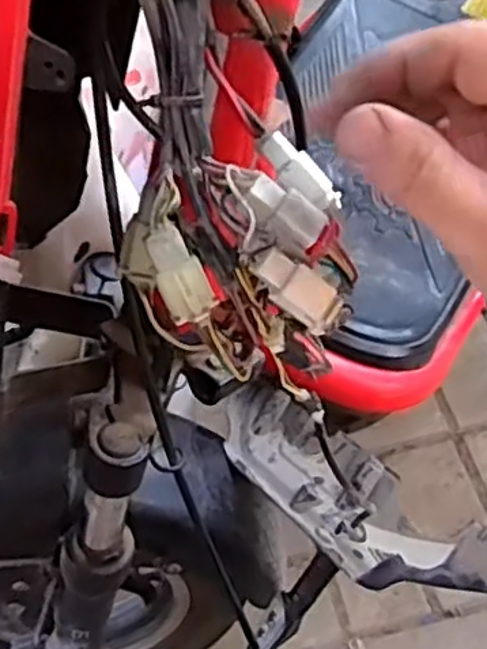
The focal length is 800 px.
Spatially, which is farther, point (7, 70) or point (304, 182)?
point (304, 182)

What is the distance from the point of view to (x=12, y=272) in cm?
32.9

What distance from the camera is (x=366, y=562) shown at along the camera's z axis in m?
0.512

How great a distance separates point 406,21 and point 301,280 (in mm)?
630

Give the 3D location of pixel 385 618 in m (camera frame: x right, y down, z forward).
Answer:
(0.151, 0.313, 0.829)

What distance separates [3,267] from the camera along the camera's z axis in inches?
12.86

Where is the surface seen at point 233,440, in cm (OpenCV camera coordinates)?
(-0.8, 9.1, 62.2)

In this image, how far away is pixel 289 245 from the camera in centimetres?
29.7

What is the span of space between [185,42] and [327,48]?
58.2 centimetres

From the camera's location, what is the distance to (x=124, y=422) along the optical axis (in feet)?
1.433

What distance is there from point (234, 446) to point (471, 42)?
42.3 cm

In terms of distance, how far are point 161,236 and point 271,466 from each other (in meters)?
0.335

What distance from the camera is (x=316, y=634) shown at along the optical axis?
827 millimetres

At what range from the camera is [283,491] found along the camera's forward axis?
57.0 centimetres

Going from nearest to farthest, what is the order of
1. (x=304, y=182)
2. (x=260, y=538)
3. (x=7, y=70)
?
(x=7, y=70) → (x=304, y=182) → (x=260, y=538)

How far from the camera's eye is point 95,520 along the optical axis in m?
0.469

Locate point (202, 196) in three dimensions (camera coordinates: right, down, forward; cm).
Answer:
(-1.5, -4.6, 29.8)

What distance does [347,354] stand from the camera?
0.634m

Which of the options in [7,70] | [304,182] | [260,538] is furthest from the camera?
[260,538]

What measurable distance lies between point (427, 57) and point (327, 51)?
61.1cm

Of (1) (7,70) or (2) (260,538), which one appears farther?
(2) (260,538)

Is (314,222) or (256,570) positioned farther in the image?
(256,570)
